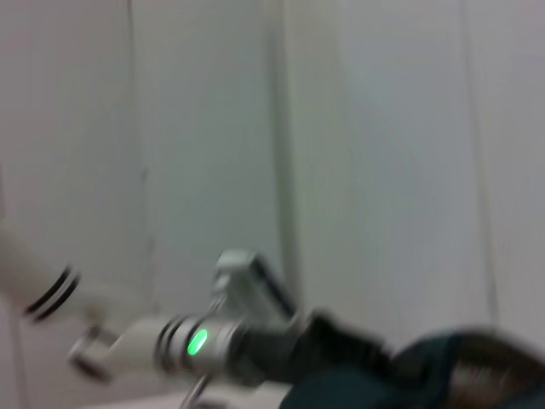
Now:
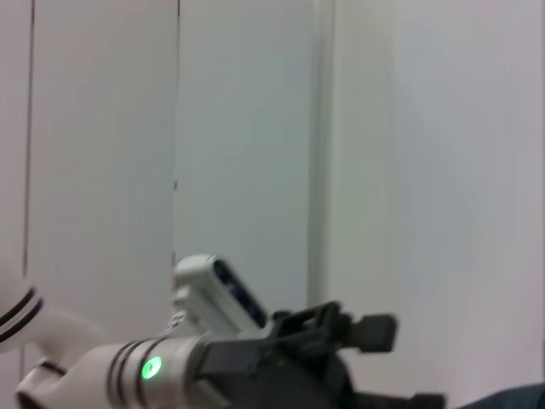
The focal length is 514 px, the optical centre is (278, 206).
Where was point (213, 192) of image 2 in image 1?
[187, 173]
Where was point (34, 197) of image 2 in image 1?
[14, 191]
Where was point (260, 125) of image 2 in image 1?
[227, 106]
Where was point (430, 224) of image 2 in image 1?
[389, 190]
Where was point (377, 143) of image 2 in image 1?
[338, 117]
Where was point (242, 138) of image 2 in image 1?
[211, 119]
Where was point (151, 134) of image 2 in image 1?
[122, 121]
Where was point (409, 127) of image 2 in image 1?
[365, 102]
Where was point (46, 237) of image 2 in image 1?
[30, 228]
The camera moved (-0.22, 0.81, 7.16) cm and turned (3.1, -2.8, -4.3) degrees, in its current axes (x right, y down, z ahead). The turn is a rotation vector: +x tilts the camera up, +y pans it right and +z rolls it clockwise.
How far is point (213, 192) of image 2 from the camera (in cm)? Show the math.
Same point in image 1: (187, 173)
Lens distortion: small
With the camera's turn undone = (187, 173) rotated by (-3.1, 2.8, 4.3) degrees = (215, 195)
Shift in y = 195 - 192 = 3 px, too small to triangulate
Depth by eye: about 128.4 cm
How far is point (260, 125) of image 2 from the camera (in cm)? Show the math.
Same point in image 1: (227, 106)
Lens distortion: small
With the camera's turn undone = (227, 106) rotated by (-3.1, 2.8, 4.3) degrees = (259, 132)
Shift in y = 132 - 125 = 7 px, too small to triangulate
Depth by eye: about 130.2 cm
